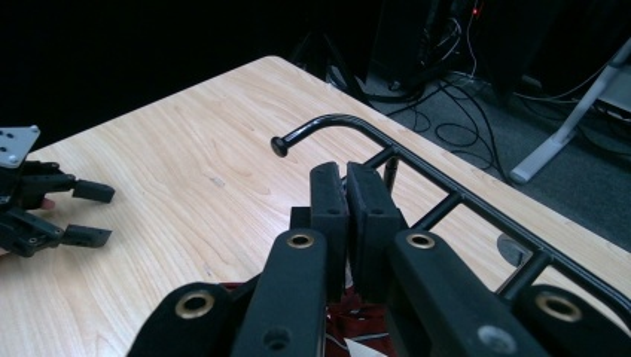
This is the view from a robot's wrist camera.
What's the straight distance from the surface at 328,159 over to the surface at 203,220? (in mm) ~183 mm
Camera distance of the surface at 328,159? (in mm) The surface at 328,159 sits about 454 mm away.
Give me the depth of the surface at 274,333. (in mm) The camera is 49 mm from the surface at 274,333.
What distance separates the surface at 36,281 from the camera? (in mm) Roughly 331 mm from the viewpoint.
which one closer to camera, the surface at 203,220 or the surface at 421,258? The closer one is the surface at 421,258.
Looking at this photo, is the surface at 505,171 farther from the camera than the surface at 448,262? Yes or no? yes
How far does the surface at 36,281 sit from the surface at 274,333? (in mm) Roughly 406 mm.
